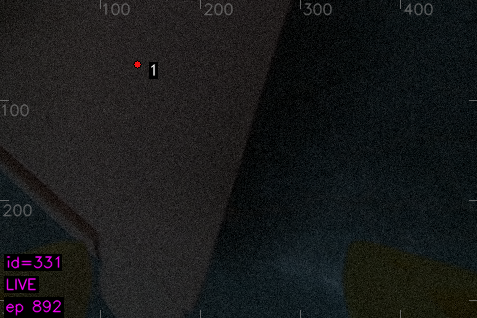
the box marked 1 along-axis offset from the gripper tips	5.1 cm
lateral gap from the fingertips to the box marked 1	left by 2.4 cm
